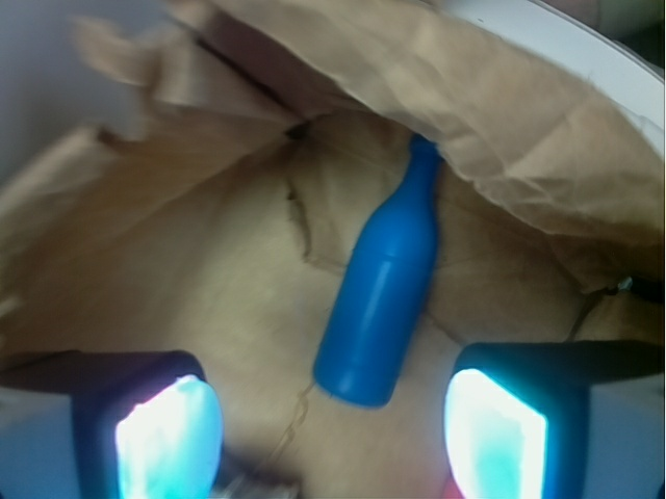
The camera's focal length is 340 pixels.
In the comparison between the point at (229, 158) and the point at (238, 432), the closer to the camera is the point at (229, 158).
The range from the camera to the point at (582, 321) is 139 mm.
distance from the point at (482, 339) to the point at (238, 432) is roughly 121 mm
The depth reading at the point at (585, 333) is 138 mm.
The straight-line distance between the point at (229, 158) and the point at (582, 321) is 156 mm.
